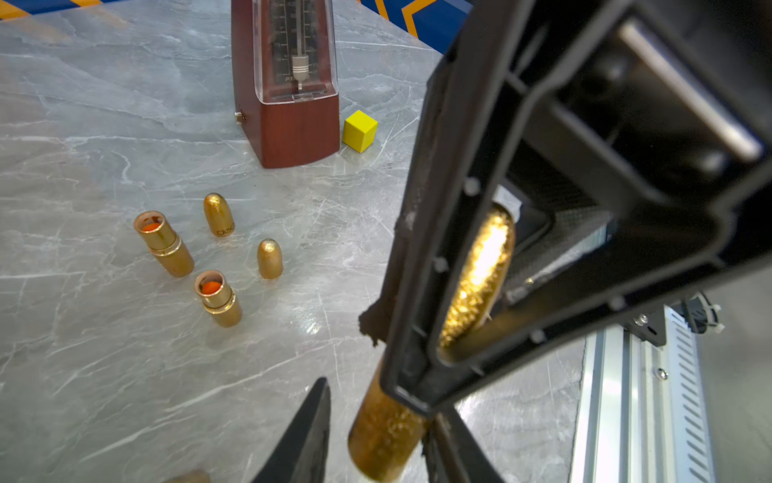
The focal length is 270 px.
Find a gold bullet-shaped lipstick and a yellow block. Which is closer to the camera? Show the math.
Gold bullet-shaped lipstick: at (167, 247), depth ≈ 18.3 cm
Yellow block: at (360, 124), depth ≈ 31.7 cm
Comparison: 18.3 < 31.7
Closer to the camera: gold bullet-shaped lipstick
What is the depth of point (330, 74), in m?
0.261
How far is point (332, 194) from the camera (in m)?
0.292
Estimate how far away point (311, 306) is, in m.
0.228
